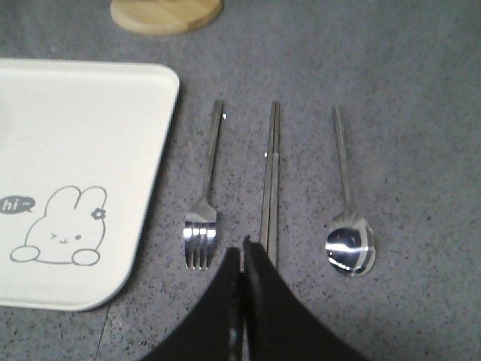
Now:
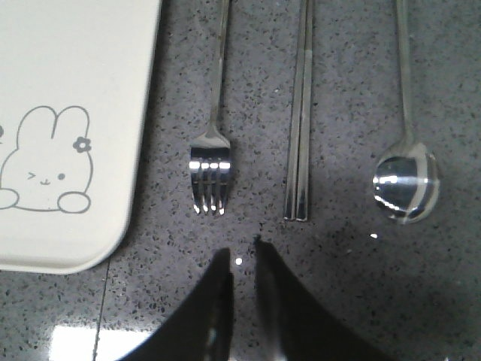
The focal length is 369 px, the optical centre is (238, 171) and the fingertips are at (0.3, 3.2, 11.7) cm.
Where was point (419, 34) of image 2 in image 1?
[354, 147]
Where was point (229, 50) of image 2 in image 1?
[217, 152]
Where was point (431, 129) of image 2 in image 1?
[367, 208]
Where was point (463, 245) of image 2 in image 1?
[399, 293]
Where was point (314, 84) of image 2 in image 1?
[280, 176]
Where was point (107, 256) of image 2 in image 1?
[108, 298]
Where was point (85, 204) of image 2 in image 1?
[95, 258]
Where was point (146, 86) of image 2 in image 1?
[154, 172]
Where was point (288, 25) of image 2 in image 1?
[261, 139]
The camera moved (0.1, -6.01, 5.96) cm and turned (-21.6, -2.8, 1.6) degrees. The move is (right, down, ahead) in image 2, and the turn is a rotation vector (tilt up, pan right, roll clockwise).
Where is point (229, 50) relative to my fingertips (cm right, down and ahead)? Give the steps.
Same point in image 1: (217, 152)
Lens distortion: small
Corrected for the turn = (217, 152) rotated by (21.6, 2.8, -1.6) degrees = (231, 3)
Disparity in y = 3 - 50 = -47 px
Pixels from centre = 3 - 171 = -168 px
Depth = (focal length * move down - pixels from centre * move ahead) / disparity = (369 * (-6.01) - (-168) * 5.96) / (-47) = (-2217.69 - (-1001.28)) / (-47) = -1216.41 / (-47) = 25.9 cm
Right of the camera = (x - centre x) * depth / focal length = (229 - 238) * 25.9 / 369 = -0.6 cm
Down from the camera = (y - centre y) * depth / focal length = (50 - 171) * 25.9 / 369 = -8.5 cm
Offset = (right, down, depth) - fingertips = (-0.6, -8.5, 25.9) - (0.3, 3.2, 11.7) = (-0.9, -11.7, 14.2) cm
Would the fingertips close on that exact spot? no
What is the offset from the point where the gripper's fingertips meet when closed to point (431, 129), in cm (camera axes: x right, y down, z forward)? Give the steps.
Same point in image 1: (367, 208)
Lens distortion: small
Corrected for the turn = (367, 208) rotated by (21.6, 2.8, -1.6) degrees = (392, 61)
Disparity in y = 61 - 129 = -68 px
Pixels from centre = 61 - 171 = -110 px
Depth = (focal length * move down - pixels from centre * move ahead) / disparity = (369 * (-6.01) - (-110) * 5.96) / (-68) = (-2217.69 - (-655.6)) / (-68) = -1562.09 / (-68) = 23.0 cm
Right of the camera = (x - centre x) * depth / focal length = (431 - 238) * 23.0 / 369 = 12.0 cm
Down from the camera = (y - centre y) * depth / focal length = (129 - 171) * 23.0 / 369 = -2.6 cm
Offset = (right, down, depth) - fingertips = (12.0, -2.6, 23.0) - (0.3, 3.2, 11.7) = (11.7, -5.8, 11.3) cm
Would the fingertips close on that exact spot? no
